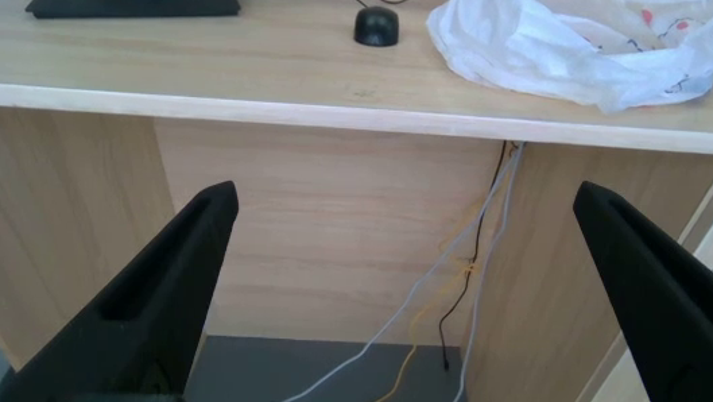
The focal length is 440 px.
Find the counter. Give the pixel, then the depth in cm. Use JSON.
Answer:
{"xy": [337, 95], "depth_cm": 38.3}

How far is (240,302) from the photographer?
121.4 cm

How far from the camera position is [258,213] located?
1.022m

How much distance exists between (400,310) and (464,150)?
1.635 feet

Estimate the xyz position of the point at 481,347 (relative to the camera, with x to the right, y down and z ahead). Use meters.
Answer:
(0.306, 0.358, 1.052)

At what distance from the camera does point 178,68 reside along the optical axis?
419mm

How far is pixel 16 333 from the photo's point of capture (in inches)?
23.84

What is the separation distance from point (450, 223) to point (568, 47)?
27.56 inches

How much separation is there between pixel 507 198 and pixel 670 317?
865mm

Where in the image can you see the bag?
[580, 24]

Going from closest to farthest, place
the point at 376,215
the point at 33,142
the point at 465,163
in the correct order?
the point at 33,142 < the point at 465,163 < the point at 376,215

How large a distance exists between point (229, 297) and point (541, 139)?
1.022 meters

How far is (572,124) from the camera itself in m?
0.364

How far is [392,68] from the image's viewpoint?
0.444 meters

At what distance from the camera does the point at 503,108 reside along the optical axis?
377 millimetres

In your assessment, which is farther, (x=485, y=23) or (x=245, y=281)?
(x=245, y=281)

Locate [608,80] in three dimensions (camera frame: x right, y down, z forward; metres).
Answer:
(0.187, -0.089, 0.319)

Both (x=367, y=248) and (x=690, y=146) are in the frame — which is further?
(x=367, y=248)

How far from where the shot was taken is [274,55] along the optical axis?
0.459m
